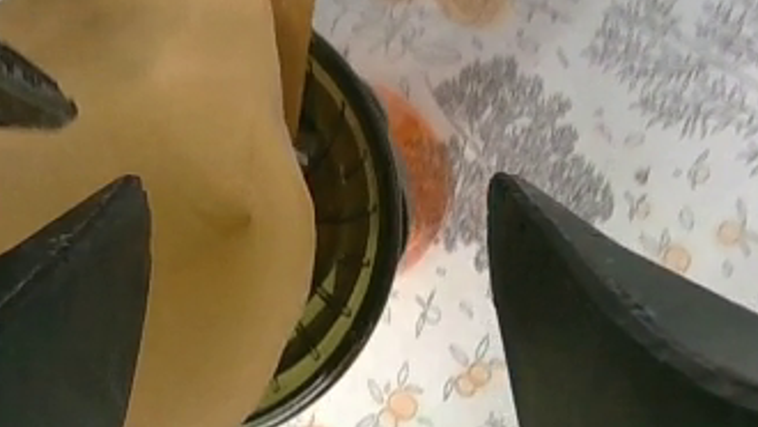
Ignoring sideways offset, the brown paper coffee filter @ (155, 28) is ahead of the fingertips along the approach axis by two inches.
